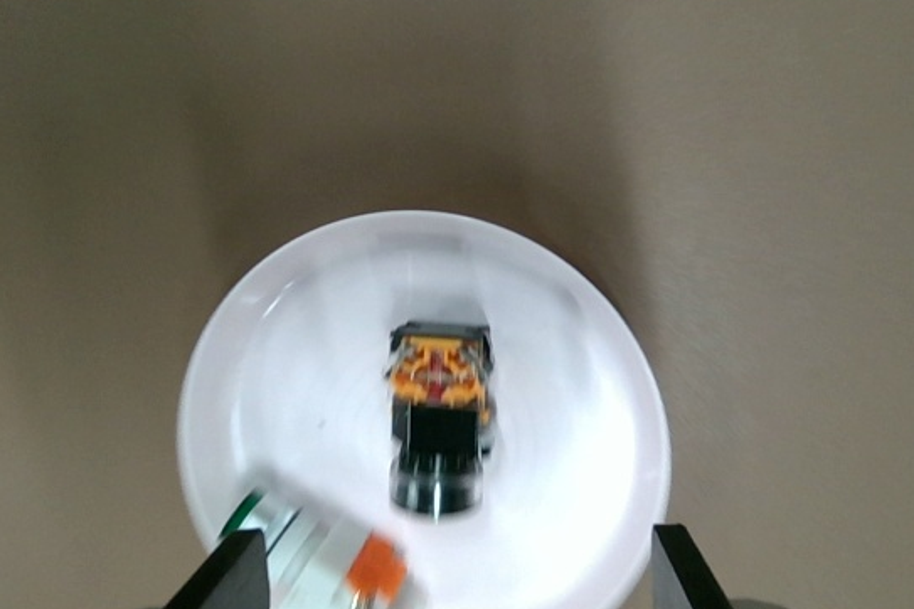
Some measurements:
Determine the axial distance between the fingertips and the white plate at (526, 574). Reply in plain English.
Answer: Depth-wise, along the approach, the white plate at (526, 574) lies in front of the fingers by 8.8 centimetres.
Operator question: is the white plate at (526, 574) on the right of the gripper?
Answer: yep
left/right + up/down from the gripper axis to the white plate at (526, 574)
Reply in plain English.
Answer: To line the gripper up with the white plate at (526, 574) in its own frame, it should move 2.1 centimetres right and 6.0 centimetres down.
